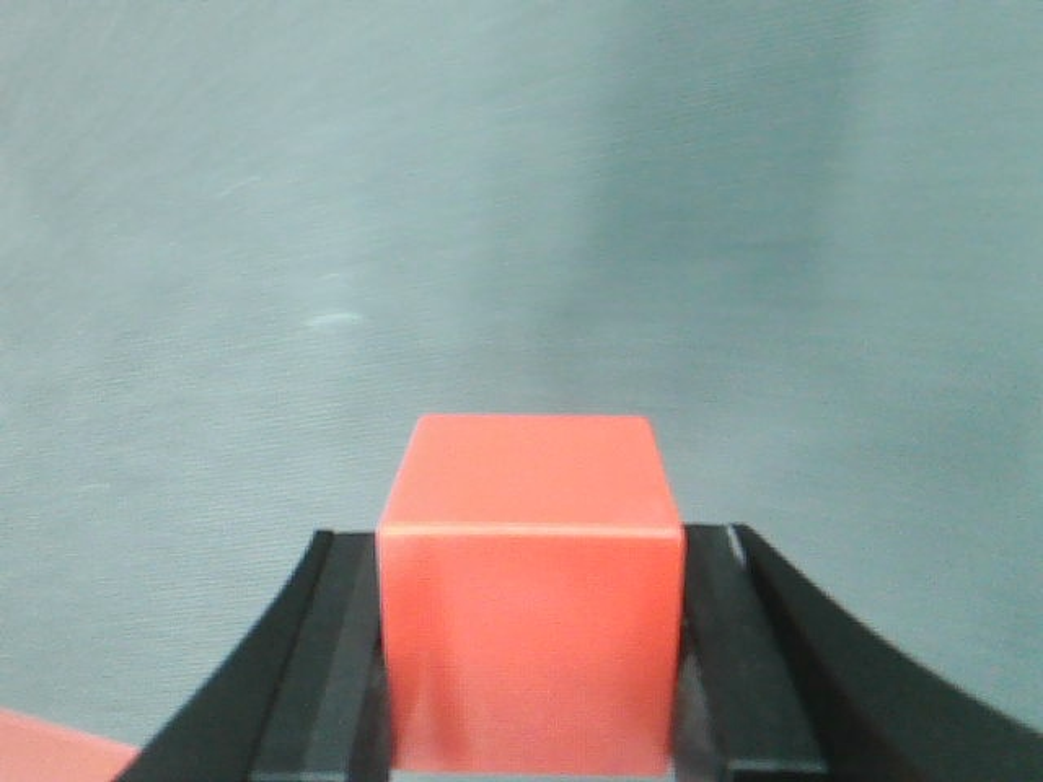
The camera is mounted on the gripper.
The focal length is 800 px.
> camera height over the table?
About 21.7 cm
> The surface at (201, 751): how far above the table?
About 15.1 cm
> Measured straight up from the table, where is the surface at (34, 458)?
About 0.0 cm
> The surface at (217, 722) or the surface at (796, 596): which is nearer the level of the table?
The surface at (796, 596)
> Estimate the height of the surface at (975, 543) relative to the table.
About 0.0 cm
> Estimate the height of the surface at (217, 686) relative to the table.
About 14.1 cm
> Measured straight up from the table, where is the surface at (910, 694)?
About 13.9 cm
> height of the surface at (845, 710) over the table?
About 14.0 cm
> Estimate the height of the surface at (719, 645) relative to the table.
About 12.3 cm
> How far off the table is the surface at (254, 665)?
About 13.7 cm
